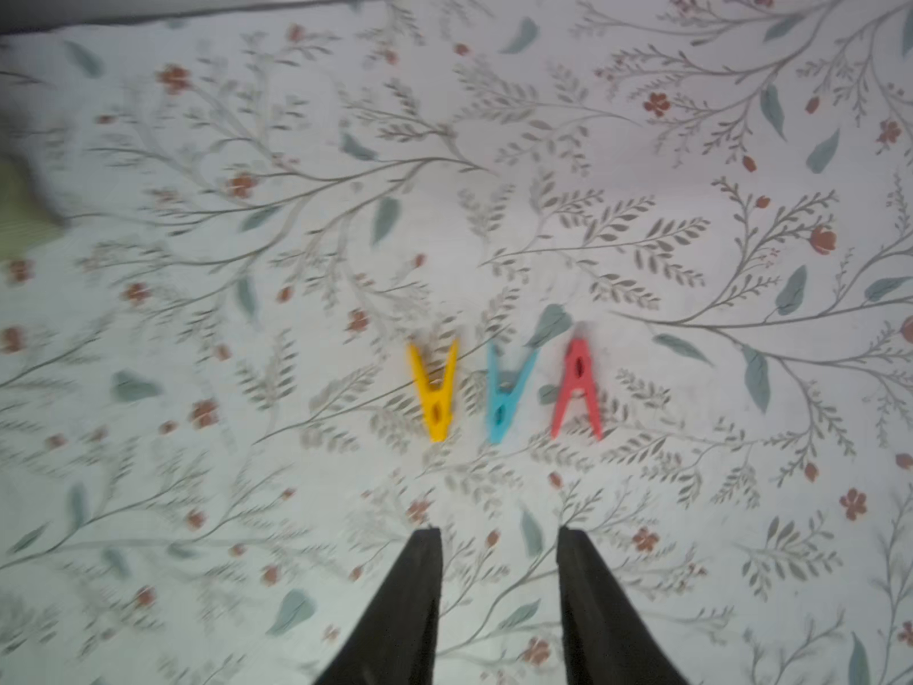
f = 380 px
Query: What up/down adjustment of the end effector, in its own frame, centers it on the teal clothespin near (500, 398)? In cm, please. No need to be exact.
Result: The up/down offset of the teal clothespin near (500, 398) from the tool axis, in the gripper's frame, is 4cm down.
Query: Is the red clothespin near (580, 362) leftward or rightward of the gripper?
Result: Right, judging by the image.
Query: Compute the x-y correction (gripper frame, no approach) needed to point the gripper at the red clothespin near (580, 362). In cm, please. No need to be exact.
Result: To line the gripper up with the red clothespin near (580, 362) in its own frame, it should move 5cm to the right and 3cm down.
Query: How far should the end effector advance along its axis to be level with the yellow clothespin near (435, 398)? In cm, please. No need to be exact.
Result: Around 12cm to go.
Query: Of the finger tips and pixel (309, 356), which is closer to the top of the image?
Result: Pixel (309, 356) is nearer the top of the image than the finger tips.
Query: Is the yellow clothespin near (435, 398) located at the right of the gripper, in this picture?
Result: No
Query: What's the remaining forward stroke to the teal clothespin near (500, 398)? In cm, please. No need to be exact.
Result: Still 12cm.
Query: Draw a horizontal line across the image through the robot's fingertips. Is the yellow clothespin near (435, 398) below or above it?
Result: The yellow clothespin near (435, 398) appears above the robot's fingertips in the image.
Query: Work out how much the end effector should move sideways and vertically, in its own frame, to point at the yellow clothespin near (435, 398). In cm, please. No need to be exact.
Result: It's 4cm to the left and 4cm down in the gripper's frame.
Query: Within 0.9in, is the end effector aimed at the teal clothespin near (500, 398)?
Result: No
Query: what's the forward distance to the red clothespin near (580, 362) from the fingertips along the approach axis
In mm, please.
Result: 133mm from the fingertips.
